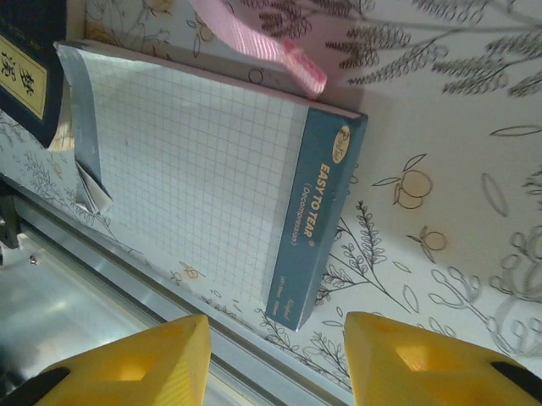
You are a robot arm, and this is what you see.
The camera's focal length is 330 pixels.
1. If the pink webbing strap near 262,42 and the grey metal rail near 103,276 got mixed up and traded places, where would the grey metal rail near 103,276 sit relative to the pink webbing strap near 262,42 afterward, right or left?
right
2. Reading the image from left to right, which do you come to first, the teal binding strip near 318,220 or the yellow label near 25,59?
the yellow label
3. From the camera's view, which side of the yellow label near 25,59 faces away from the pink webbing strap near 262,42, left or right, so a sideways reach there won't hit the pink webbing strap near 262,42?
left
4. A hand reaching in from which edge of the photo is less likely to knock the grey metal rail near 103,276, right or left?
right
